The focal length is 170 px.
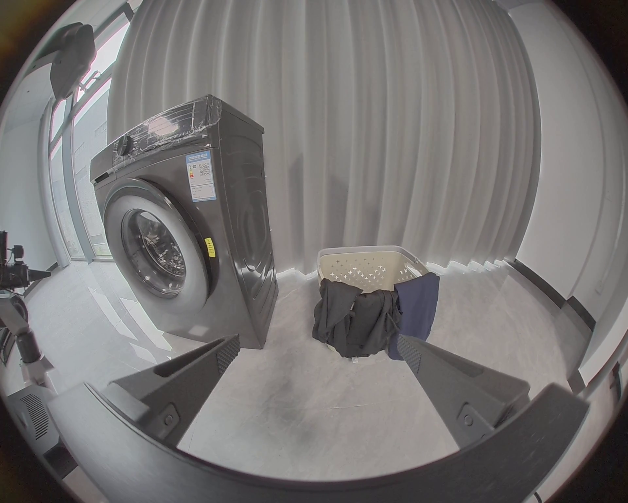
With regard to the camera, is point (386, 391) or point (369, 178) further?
point (369, 178)

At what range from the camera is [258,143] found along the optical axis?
565 millimetres

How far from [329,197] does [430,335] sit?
879 millimetres

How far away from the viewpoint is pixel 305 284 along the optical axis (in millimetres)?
1039

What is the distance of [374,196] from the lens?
883 millimetres

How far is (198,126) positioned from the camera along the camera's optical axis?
0.260 m

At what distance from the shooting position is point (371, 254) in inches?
27.56

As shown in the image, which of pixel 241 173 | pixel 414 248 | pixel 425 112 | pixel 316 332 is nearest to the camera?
pixel 241 173

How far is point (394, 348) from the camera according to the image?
549 mm

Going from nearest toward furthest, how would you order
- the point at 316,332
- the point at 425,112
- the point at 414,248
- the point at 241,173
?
1. the point at 241,173
2. the point at 316,332
3. the point at 425,112
4. the point at 414,248

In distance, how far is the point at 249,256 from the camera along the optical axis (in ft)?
1.732

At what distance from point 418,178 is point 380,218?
319 mm

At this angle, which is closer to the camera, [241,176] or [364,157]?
[241,176]

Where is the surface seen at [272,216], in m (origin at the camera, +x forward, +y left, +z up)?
(0.921, 0.232, 0.190)

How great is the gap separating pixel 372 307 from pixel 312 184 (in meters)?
0.669

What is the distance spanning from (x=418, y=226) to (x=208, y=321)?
3.944 feet

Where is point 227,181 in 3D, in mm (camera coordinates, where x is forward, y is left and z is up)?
(374, 212, 172)

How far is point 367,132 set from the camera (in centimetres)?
75.7

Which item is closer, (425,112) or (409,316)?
(409,316)

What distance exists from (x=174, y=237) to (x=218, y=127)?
293 mm

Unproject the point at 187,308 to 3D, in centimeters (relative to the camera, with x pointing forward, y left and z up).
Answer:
(47.4, 42.3, -19.1)

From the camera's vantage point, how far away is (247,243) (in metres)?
0.512

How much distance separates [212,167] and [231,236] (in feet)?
0.575
